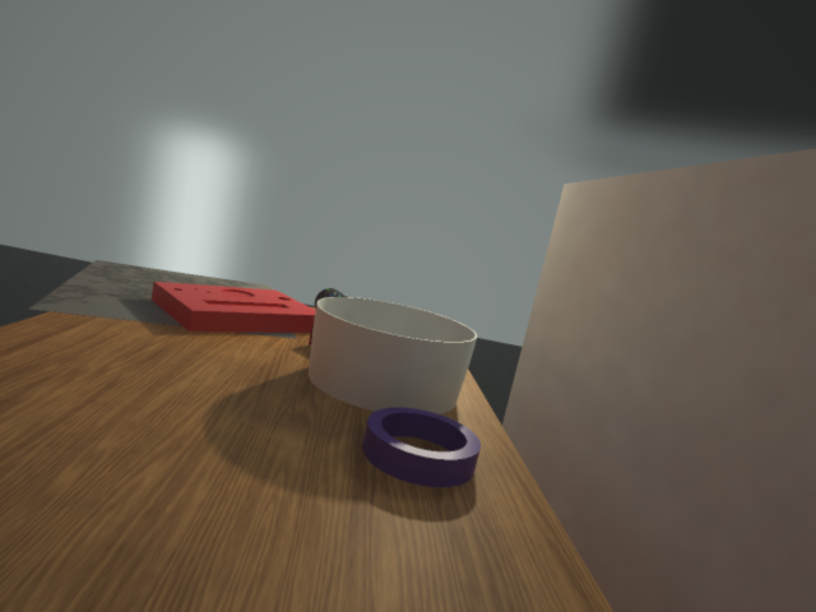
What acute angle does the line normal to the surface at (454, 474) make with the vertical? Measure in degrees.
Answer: 90 deg
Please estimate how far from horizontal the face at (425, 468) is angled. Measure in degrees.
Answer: 90 deg
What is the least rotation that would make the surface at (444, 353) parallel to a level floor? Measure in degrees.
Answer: 88 deg
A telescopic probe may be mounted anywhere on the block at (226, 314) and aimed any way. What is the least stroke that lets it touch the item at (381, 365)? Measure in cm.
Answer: 11.7 centimetres
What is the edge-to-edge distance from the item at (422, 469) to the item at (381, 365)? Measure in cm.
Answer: 3.6 centimetres
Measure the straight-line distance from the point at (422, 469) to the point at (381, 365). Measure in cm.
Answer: 14.3 centimetres
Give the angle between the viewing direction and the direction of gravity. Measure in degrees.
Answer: 81 deg
